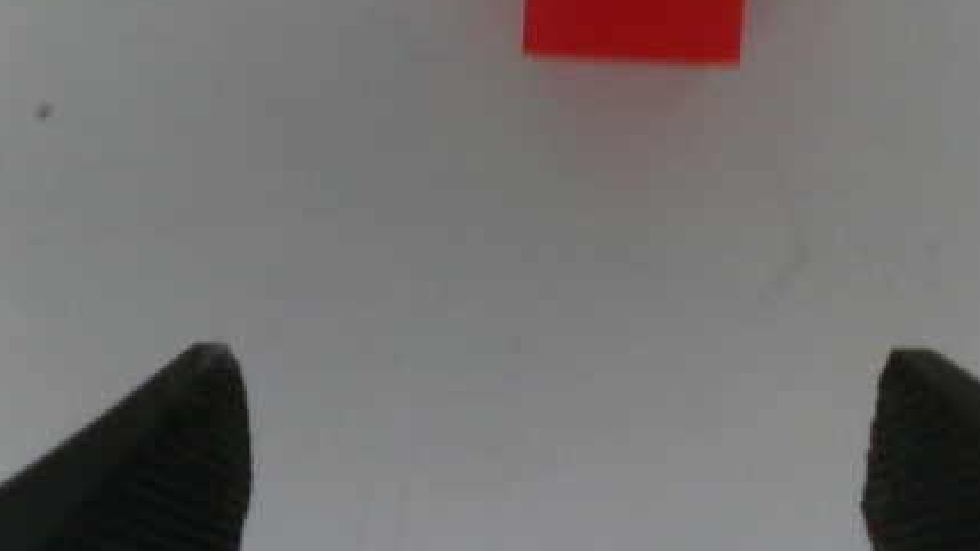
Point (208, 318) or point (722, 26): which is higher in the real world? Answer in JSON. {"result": "point (722, 26)"}
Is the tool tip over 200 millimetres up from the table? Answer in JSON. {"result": false}
